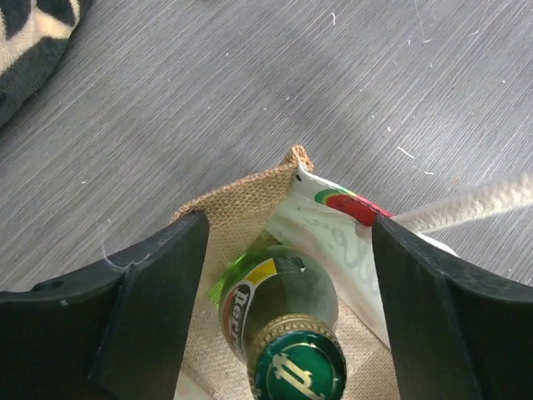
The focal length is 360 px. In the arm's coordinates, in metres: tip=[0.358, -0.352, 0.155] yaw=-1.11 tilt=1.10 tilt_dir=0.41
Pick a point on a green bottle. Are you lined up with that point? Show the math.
Green bottle: pixel (279, 299)
Where the gripper would land if lowered vertically: (272, 238)
Gap right in the image ≈ -0.003 m
Gap up in the image ≈ -0.032 m
Image right, in the arm's axes = (cos(yaw), sin(yaw)) = (cos(-1.11), sin(-1.11)) = (0.445, -0.896)
Image up, in the arm's axes = (-sin(yaw), cos(yaw)) = (0.896, 0.445)
Move = gap right × image right + gap up × image up = -0.003 × (0.445, -0.896) + (-0.032) × (0.896, 0.445) = (-0.030, -0.012) m
Goal = tip + move = (0.358, -0.352) + (-0.030, -0.012) = (0.328, -0.364) m
Length of the move = √((-0.030)² + (-0.012)²) = 0.032 m
Lined up (within 0.02 m)? 0.032 ≥ 0.02, so no
